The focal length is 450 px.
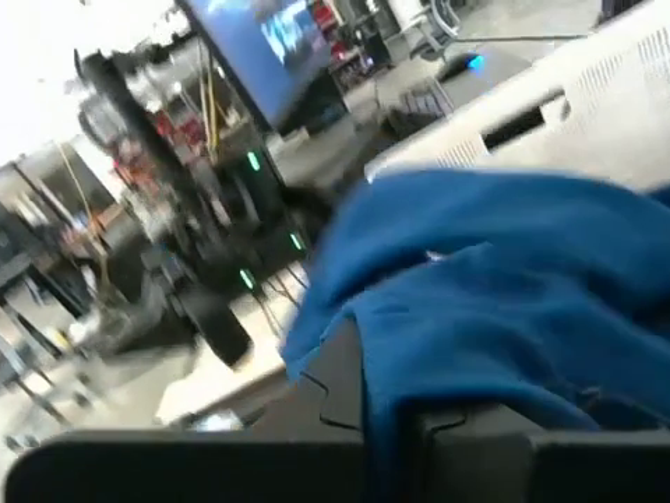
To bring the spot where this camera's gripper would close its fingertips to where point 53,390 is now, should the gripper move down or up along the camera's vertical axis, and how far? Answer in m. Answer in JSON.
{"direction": "down", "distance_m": 1.103}

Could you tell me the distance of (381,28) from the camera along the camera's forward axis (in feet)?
14.87

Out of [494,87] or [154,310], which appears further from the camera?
[494,87]

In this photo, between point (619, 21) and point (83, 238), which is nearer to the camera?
point (619, 21)

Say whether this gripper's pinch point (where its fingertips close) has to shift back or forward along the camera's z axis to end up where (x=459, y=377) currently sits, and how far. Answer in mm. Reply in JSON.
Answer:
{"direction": "back", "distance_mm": 34}

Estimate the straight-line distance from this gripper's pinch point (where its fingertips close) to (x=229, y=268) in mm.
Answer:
309

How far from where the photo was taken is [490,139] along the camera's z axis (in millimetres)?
402

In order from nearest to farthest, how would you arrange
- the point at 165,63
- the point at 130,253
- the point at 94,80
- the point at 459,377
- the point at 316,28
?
the point at 459,377 < the point at 94,80 < the point at 165,63 < the point at 316,28 < the point at 130,253

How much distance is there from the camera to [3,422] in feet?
11.89

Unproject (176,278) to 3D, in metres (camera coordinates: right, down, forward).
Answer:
(-0.130, 0.022, 0.368)

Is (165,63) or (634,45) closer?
(634,45)

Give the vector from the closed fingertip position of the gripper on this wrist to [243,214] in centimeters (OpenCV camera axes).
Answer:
(-9.1, -5.4, 30.3)

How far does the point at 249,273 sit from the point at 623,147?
353mm

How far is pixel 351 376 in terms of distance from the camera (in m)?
0.07

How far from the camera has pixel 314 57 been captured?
1.13m

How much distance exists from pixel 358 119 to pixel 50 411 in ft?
12.10

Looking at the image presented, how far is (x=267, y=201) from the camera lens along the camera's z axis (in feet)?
1.38

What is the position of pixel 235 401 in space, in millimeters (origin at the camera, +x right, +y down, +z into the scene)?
(-134, 201, 599)

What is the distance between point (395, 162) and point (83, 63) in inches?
30.15

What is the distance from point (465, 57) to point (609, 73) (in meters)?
0.90

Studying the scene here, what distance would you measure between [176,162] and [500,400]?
982mm

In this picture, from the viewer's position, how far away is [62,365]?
399.7 cm

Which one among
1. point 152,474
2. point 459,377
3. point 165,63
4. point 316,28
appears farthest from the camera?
point 316,28

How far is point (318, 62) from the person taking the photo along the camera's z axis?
114.2 centimetres

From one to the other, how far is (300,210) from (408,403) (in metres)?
0.39

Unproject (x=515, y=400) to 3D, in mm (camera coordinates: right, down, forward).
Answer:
(29, 24, 72)

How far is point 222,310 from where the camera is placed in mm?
343
